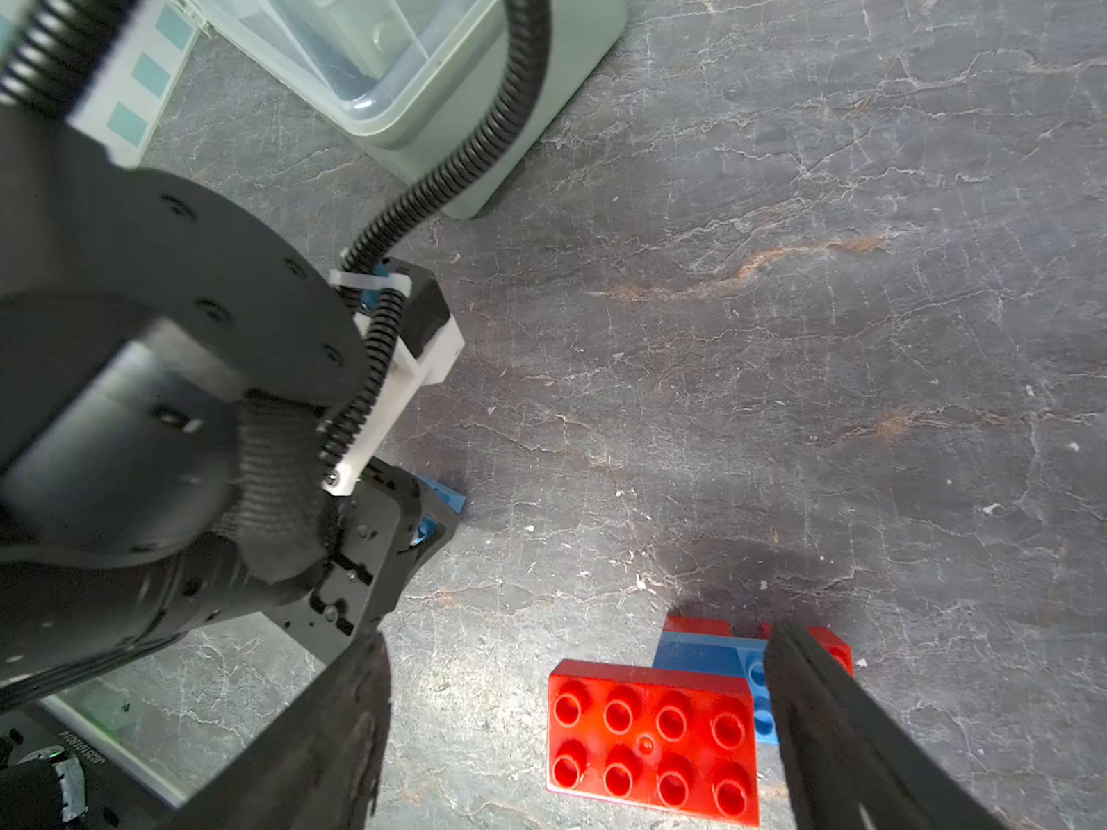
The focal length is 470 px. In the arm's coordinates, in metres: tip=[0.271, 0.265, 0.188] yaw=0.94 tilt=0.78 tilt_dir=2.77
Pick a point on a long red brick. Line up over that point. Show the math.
Long red brick: pixel (653, 737)
Spot straight below the gripper: (654, 596)
Gap right in the image ≈ 0.008 m
Gap up in the image ≈ -0.029 m
Image right, in the arm's axes = (cos(yaw), sin(yaw)) = (cos(0.94), sin(0.94)) = (0.590, 0.808)
Image up, in the arm's axes = (-sin(yaw), cos(yaw)) = (-0.808, 0.590)
Move = gap right × image right + gap up × image up = 0.008 × (0.590, 0.808) + (-0.029) × (-0.808, 0.590) = (0.028, -0.011) m
Goal = tip + move = (0.271, 0.265) + (0.028, -0.011) = (0.299, 0.254) m
Distance to move = √(0.028² + (-0.011)²) = 0.030 m
Lined up to begin with (within 0.02 m)? 0.030 ≥ 0.02, so no
